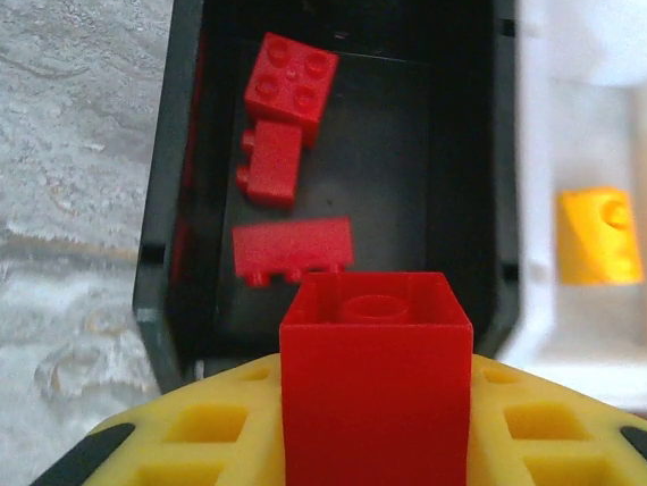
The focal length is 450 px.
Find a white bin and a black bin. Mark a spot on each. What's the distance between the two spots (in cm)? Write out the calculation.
White bin: at (621, 45), depth ~ 21.3 cm
Black bin: at (412, 157), depth ~ 22.8 cm
Gap across the image ~ 11.2 cm
Depth gap = 22.8 - 21.3 = 1.5 cm
Total distance = sqrt(gap across the image**2 + depth gap**2) = sqrt(11.2**2 + 1.5**2) = 11.3 cm
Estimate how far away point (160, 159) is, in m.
0.134
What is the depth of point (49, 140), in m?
0.203
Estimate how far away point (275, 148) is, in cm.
18.5
